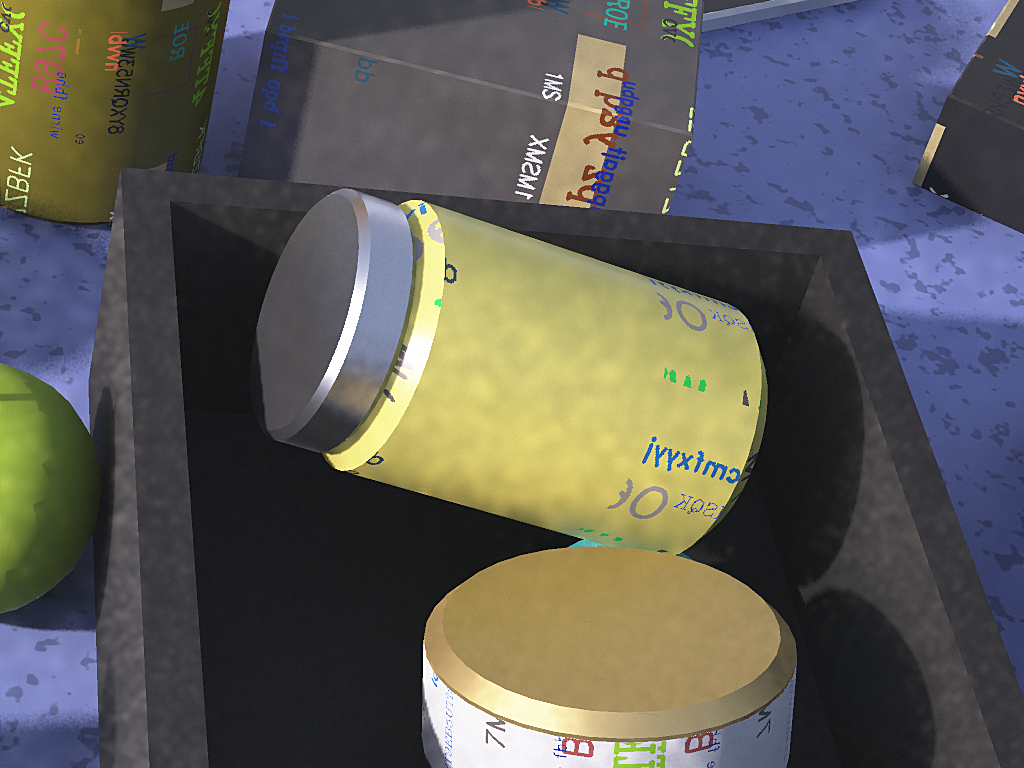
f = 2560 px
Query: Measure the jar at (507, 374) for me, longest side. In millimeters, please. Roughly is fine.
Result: 127
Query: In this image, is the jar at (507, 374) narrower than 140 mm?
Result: yes
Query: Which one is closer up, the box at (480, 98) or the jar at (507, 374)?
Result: jar
